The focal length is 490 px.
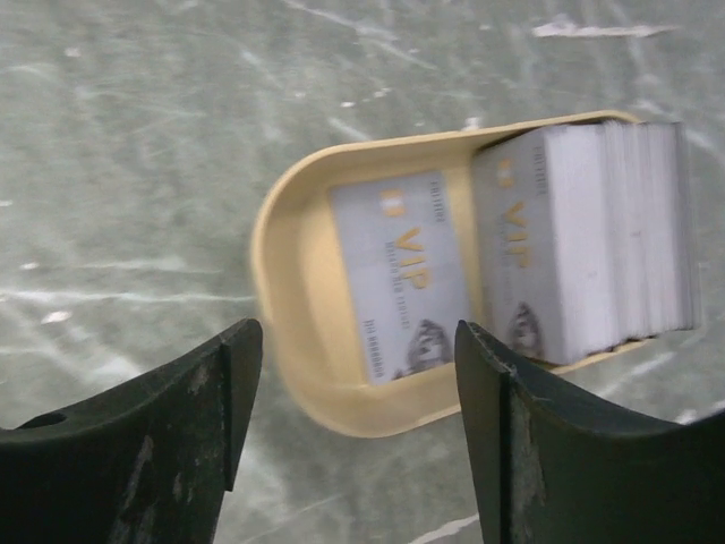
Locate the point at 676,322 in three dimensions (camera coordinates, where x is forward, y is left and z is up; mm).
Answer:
(194, -127, -20)

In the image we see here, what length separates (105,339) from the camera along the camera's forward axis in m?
0.183

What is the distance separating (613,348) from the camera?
19.0cm

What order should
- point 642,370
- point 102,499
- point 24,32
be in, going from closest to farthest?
point 102,499, point 24,32, point 642,370

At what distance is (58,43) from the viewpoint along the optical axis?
0.178 metres

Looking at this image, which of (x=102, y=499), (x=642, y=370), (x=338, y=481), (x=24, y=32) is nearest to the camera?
(x=102, y=499)

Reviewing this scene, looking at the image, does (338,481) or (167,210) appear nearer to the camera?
(167,210)

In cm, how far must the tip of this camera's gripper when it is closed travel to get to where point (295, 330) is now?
5.4

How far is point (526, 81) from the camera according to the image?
24.3cm

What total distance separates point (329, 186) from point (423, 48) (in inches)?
3.23

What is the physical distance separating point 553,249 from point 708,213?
0.568 ft

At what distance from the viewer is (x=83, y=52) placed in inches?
7.12

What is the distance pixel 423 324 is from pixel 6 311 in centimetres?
15.8

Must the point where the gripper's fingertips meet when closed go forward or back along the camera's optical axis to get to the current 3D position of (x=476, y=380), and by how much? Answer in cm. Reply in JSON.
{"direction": "back", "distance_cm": 4.0}

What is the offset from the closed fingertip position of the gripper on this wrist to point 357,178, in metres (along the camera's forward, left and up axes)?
(0.057, 0.000, 0.057)

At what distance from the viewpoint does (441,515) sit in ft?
0.745

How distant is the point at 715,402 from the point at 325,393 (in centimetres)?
24.3

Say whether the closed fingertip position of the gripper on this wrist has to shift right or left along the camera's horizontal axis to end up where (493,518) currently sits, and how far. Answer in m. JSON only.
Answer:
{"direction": "right", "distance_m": 0.028}

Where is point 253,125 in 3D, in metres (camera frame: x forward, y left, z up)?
(0.200, 0.044, 0.060)

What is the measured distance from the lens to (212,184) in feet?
0.641

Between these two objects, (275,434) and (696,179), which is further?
(696,179)

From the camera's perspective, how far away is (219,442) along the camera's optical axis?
0.108 metres

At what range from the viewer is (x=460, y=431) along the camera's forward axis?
0.756ft

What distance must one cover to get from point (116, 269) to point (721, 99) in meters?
0.340

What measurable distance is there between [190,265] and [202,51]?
0.084 metres

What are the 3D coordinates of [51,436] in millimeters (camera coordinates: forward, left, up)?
(63, 39, -21)
